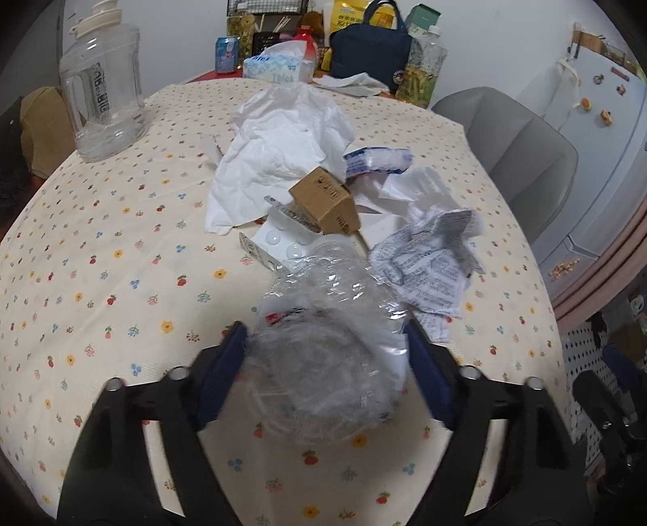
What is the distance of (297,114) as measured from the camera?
176 millimetres

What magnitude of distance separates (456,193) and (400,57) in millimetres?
468

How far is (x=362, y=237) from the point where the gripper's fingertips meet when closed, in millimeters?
76

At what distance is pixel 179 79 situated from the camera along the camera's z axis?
2.375ft

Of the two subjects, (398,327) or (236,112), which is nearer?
(398,327)

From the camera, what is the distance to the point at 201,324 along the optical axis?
124mm

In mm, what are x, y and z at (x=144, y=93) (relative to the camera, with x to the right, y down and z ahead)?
(-842, -776, 738)

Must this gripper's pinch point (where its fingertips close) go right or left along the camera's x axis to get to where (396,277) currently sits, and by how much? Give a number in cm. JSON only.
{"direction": "right", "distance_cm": 3.8}

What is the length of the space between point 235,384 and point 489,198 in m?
0.348

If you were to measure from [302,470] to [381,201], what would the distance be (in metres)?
0.183

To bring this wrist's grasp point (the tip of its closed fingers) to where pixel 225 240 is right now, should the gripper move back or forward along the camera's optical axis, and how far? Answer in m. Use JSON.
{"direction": "forward", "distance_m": 0.032}

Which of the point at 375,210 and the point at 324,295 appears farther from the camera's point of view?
the point at 375,210

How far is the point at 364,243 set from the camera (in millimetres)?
179

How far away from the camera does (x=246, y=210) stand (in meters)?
0.165

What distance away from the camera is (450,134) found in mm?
412

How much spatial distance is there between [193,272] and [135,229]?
0.240ft

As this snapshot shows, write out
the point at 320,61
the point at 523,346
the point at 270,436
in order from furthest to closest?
1. the point at 320,61
2. the point at 523,346
3. the point at 270,436

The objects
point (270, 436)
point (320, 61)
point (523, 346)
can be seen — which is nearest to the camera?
point (270, 436)

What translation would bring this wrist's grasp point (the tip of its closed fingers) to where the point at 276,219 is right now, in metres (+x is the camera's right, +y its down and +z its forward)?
(-0.031, -0.061, 0.032)

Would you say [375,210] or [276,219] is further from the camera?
[375,210]

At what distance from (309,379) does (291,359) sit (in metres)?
0.011

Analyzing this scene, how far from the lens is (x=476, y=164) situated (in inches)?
13.60

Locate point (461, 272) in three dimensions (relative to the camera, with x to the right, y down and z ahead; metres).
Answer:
(0.083, 0.008, 0.133)

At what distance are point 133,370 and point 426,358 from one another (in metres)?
0.147

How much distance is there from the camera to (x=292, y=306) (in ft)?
0.365

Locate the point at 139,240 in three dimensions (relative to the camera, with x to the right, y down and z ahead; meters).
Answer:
(-0.138, -0.014, 0.149)

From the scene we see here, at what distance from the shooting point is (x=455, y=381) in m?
0.068
